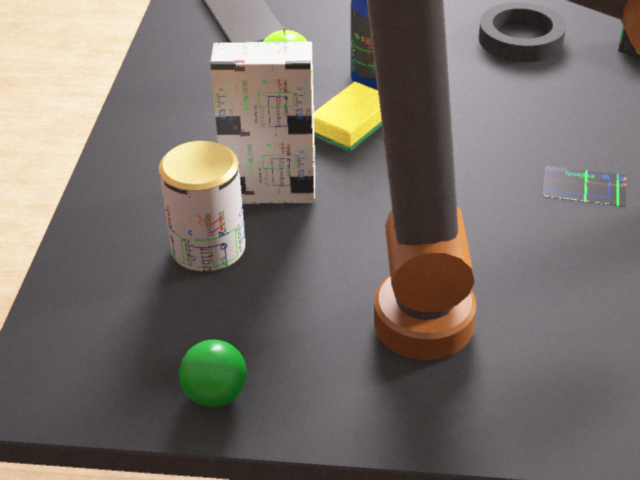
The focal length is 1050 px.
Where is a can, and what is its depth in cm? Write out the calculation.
Position in the image: (203, 205)
Edge pixels: (195, 141), (213, 270)
Span in pixels = sqrt((213 - 195)**2 + (270 - 141)**2) = 130 px
True span ~ 12.6 cm
Distance from the camera = focal length * true span / span in pixels = 1050 * 12.6 / 130 = 101.8 cm
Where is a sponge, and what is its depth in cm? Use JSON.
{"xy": [348, 117], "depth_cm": 117.1}
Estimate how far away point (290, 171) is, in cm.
107.4
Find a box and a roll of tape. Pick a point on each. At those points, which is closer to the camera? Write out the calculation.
Box: pixel (267, 117), depth ~ 103.0 cm
Roll of tape: pixel (518, 45), depth ~ 128.7 cm
Comparison: 103.0 < 128.7
Closer: box
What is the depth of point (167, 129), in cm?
120.6
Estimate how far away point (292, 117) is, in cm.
102.9
